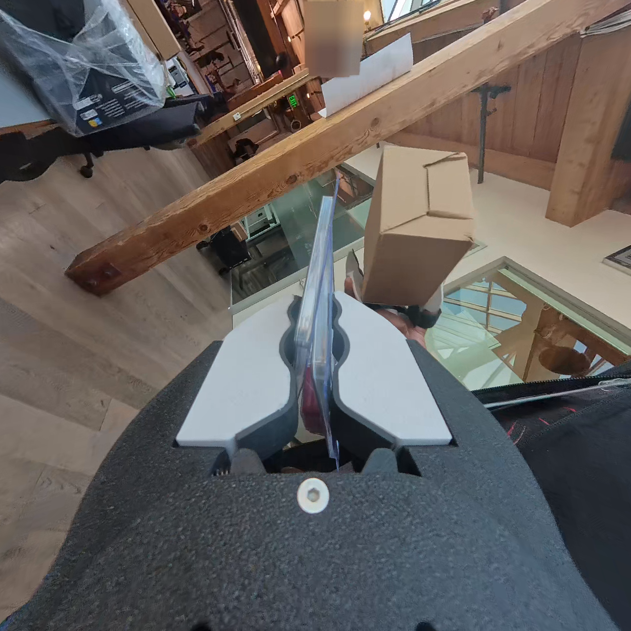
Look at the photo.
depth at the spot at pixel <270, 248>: 4.42 m
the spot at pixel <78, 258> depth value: 1.35 m
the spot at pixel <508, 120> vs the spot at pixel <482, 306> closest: The spot at pixel <482, 306>
